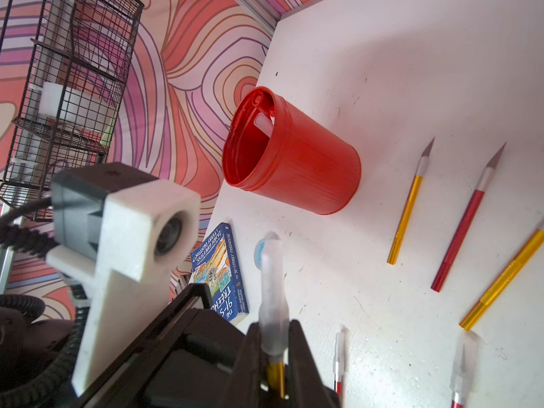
Work out how far the capped yellow knife seen at (275, 374) is from the camera's viewpoint. (Unit: millimetres) Answer: 89 millimetres.
Work out how far point (74, 203) is from the camera's viewpoint. (Unit: millimetres) Answer: 83 millimetres.
Work out how far point (473, 282) is from the camera's viewpoint. (Unit: millimetres) Answer: 197 millimetres.
Work out how far point (59, 151) is from the camera's viewpoint. (Unit: millimetres) Answer: 439 millimetres.
Work out how far point (194, 35) is from the camera's viewpoint. (Unit: millimetres) Answer: 543 millimetres.
Work out how far point (170, 379) is from the camera's viewpoint. (Unit: millimetres) Answer: 99 millimetres.
Give me the depth of point (488, 277). (Unit: millimetres) Answer: 191 millimetres.
